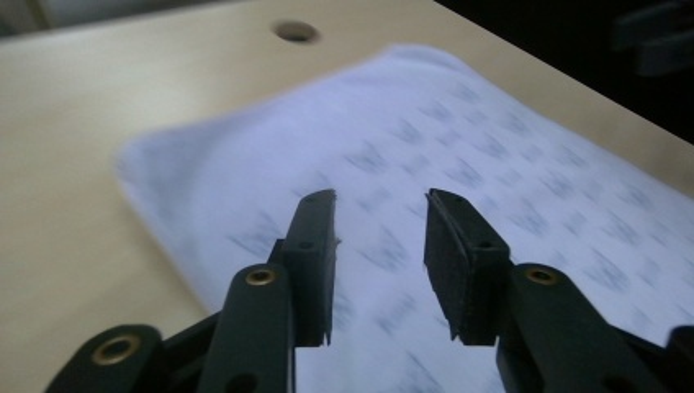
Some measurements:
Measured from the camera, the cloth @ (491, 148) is 32.0 centimetres away.
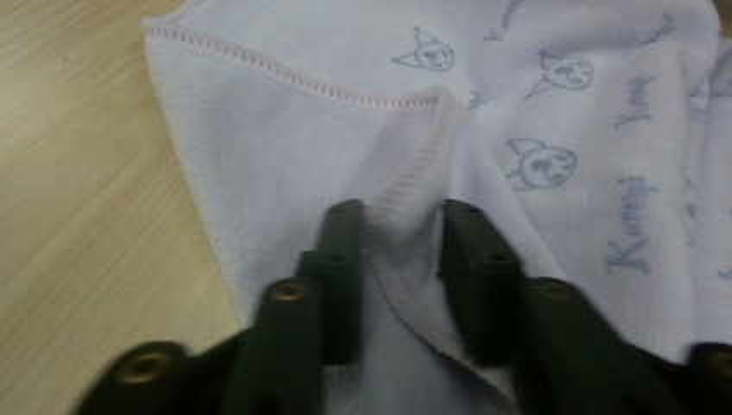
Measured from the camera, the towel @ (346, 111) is 13.6 centimetres away.
